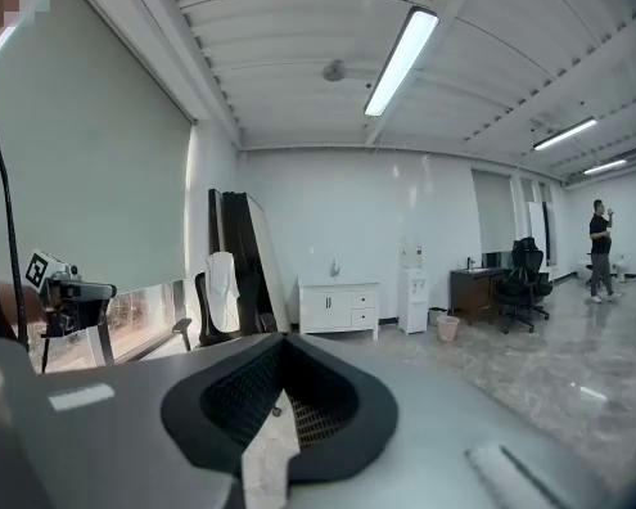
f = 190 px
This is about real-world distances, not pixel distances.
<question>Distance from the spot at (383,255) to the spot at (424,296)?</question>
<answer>The distance is about 2.7 feet.</answer>
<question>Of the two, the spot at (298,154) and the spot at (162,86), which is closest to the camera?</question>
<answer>The spot at (162,86), it seems.</answer>
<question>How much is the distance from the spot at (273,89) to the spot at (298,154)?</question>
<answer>roughly 3.8 feet</answer>
